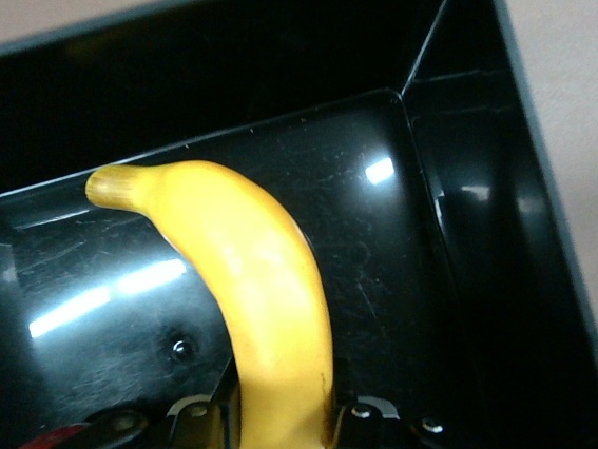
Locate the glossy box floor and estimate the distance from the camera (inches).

(481, 248), 6.8 inches

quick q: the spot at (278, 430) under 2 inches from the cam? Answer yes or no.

No

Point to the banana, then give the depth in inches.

(259, 289), 5.3 inches

